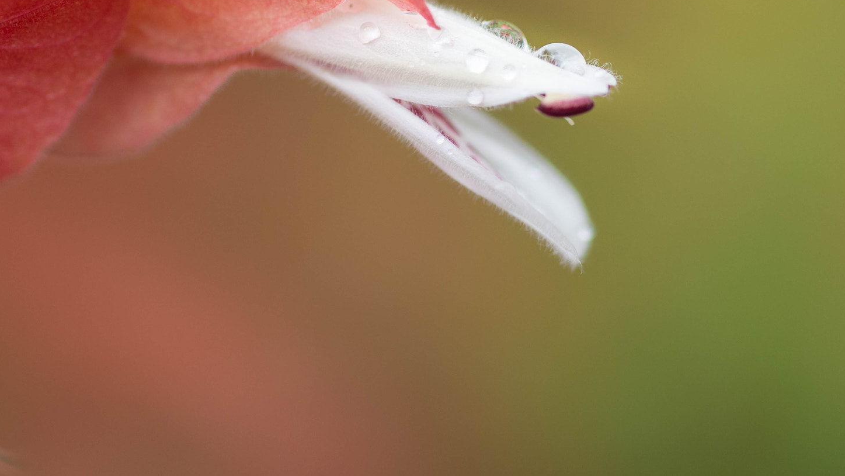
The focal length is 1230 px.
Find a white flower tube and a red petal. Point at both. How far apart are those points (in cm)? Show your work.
White flower tube: at (450, 94), depth ~ 4.9 cm
Red petal: at (145, 102), depth ~ 5.0 cm
Gap in the image plane ~ 1.2 cm
Depth gap = 5.0 - 4.9 = 0.1 cm
Total distance = sqrt(gap in the image plane**2 + depth gap**2) = sqrt(1.2**2 + 0.1**2) = 1.2 cm
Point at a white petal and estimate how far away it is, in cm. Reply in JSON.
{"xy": [431, 56], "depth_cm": 4.9}
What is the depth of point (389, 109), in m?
0.050
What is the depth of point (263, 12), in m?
0.046
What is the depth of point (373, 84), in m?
0.050
